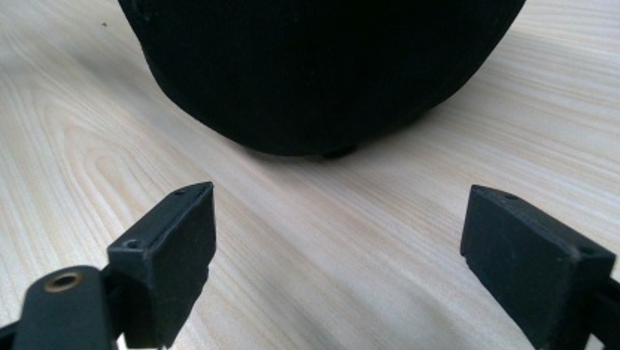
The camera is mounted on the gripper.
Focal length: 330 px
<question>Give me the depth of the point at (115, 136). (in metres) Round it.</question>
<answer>0.21m</answer>
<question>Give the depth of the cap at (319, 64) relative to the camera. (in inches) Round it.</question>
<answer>4in</answer>
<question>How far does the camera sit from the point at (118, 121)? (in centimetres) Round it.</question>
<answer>22cm</answer>
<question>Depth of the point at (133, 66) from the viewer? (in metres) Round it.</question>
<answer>0.26m</answer>
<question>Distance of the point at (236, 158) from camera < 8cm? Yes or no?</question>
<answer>no</answer>
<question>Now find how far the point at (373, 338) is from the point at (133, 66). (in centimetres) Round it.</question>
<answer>27cm</answer>
